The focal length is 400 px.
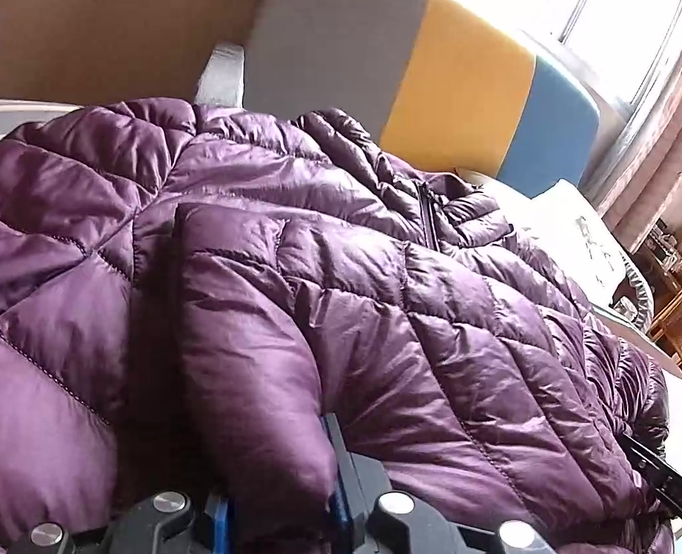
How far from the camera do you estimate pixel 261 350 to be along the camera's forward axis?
0.335 feet

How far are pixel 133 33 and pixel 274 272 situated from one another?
48.36 inches

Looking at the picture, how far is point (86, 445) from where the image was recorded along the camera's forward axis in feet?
0.25

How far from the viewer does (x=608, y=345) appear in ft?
0.85

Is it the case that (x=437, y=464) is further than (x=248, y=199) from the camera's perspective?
No

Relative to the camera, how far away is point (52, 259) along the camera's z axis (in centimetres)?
10.4

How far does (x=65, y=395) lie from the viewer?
0.268 ft

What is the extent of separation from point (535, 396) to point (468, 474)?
60mm

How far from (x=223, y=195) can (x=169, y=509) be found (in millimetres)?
135

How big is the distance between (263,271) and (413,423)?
0.232ft

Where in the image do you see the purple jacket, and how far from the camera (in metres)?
[274,297], 0.122 metres

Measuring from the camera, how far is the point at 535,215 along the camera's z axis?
0.72 metres

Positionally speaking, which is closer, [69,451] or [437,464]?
[69,451]

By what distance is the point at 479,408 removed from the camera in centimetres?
13.9

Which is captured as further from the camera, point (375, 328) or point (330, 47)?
point (330, 47)

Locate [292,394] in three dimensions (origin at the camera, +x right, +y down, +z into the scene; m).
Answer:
(-0.012, 0.029, 0.097)

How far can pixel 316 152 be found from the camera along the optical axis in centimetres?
24.0

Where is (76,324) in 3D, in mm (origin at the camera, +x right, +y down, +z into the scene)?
(-73, 11, 94)
